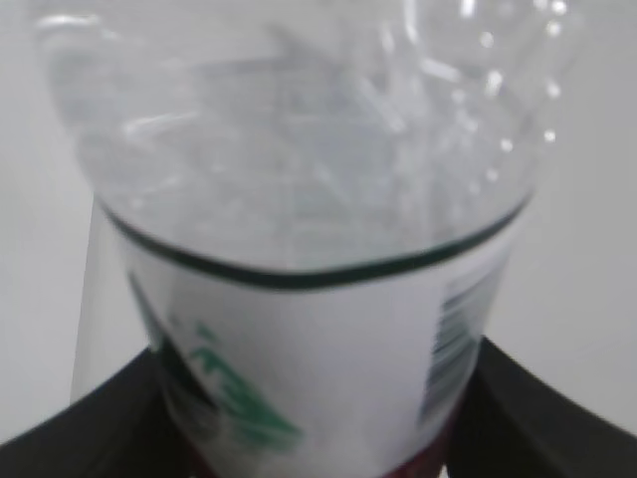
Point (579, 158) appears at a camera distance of 0.38 meters.
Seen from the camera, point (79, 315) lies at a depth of 0.45 meters.
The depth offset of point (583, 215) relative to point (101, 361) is -0.06 meters.
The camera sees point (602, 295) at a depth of 0.35 meters.
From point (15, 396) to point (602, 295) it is 0.42 meters.
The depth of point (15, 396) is 0.35 meters.
